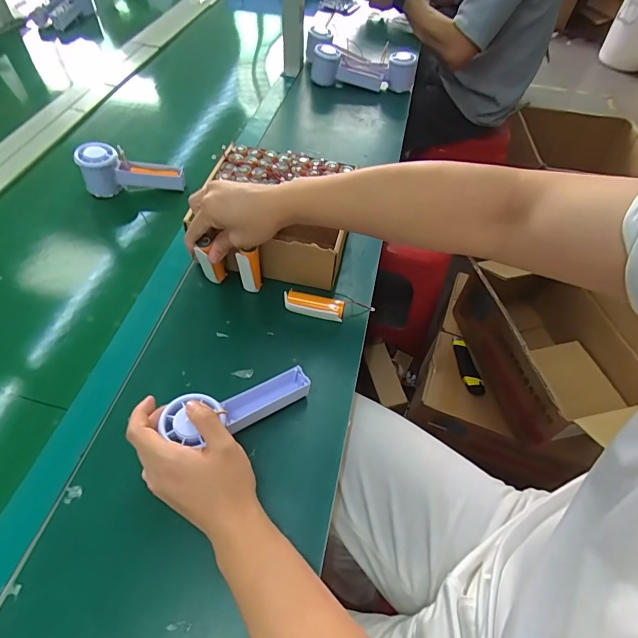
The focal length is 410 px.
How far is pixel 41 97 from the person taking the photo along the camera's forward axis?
1.200 metres

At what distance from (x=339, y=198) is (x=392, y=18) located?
42.47 inches

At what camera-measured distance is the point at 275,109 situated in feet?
2.724

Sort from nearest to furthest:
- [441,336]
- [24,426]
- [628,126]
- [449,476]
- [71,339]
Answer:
[24,426] < [71,339] < [449,476] < [441,336] < [628,126]

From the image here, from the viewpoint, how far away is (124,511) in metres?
0.373

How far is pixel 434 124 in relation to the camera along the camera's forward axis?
1336 mm

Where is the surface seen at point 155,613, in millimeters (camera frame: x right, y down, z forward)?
(-132, 238, 330)

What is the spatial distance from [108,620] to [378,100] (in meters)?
0.965

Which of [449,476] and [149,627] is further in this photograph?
[449,476]

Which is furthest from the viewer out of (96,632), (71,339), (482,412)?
(482,412)

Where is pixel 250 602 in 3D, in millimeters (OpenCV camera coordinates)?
(-51, 210, 301)

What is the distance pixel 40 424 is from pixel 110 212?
388 millimetres

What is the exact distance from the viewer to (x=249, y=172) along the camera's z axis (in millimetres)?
557

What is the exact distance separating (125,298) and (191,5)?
117.3 cm

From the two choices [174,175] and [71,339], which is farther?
[174,175]

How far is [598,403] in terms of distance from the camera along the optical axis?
0.944 metres

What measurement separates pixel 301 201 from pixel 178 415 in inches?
9.28

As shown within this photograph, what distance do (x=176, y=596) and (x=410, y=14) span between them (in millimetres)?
1378

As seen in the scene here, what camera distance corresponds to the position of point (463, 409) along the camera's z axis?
0.886 meters

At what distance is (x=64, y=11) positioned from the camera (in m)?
1.060

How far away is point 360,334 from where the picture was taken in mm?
537

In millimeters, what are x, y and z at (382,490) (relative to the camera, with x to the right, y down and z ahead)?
(79, 211, 502)

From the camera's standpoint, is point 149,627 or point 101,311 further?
point 101,311
